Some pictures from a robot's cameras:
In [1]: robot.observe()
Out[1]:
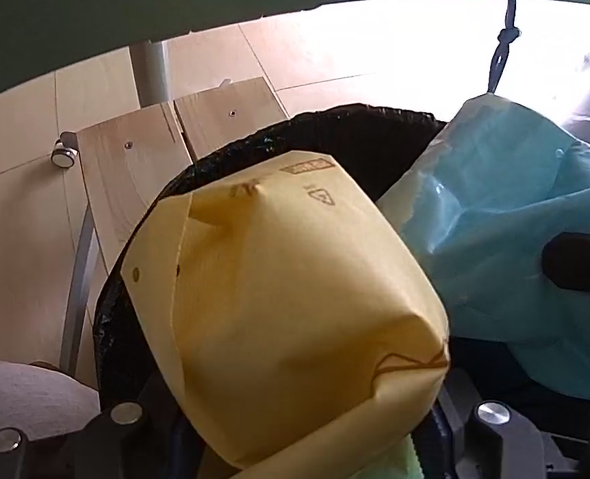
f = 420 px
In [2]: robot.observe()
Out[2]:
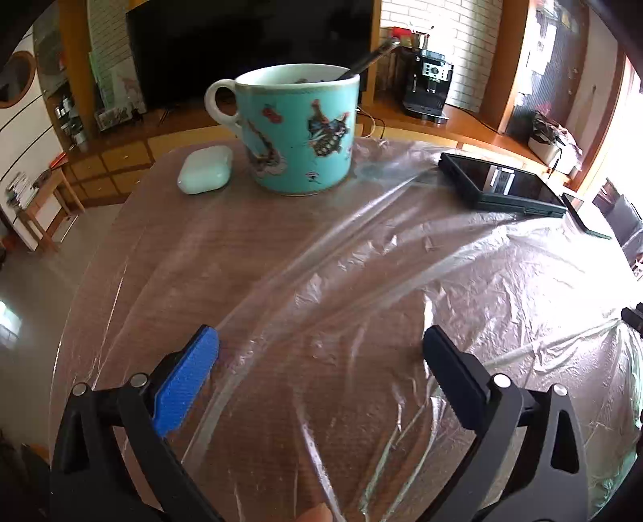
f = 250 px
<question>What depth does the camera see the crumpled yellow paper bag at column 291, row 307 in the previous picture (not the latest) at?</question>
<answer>7.0 centimeters.</answer>
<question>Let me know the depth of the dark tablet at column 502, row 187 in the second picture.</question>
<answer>16.7 centimeters.</answer>
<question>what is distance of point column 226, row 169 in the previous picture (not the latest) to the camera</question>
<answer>16.5 centimeters.</answer>
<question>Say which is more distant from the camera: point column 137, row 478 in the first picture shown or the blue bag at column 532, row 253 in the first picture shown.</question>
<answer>The blue bag at column 532, row 253 in the first picture shown.</answer>
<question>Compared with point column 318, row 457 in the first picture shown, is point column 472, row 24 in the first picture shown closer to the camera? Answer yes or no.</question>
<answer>No.</answer>
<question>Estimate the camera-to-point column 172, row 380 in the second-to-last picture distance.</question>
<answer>7.3 centimeters.</answer>
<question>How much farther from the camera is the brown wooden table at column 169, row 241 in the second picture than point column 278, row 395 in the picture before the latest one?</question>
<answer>7.4 centimeters.</answer>
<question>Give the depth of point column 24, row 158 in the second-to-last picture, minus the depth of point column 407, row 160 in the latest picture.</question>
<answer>67.8 centimeters.</answer>
